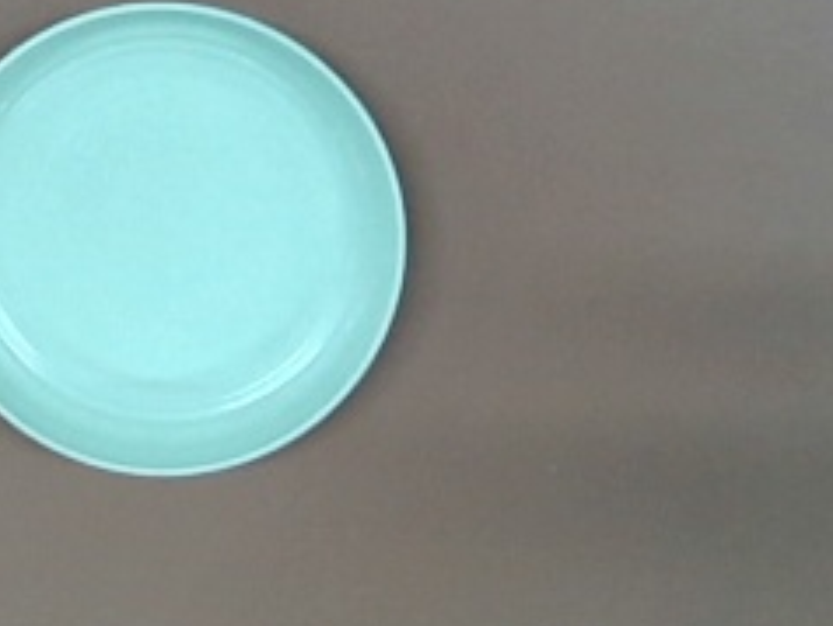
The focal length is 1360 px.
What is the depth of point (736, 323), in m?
0.580
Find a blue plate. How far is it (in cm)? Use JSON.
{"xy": [162, 232], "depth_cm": 57.4}
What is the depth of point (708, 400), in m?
0.586
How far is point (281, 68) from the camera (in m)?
0.554
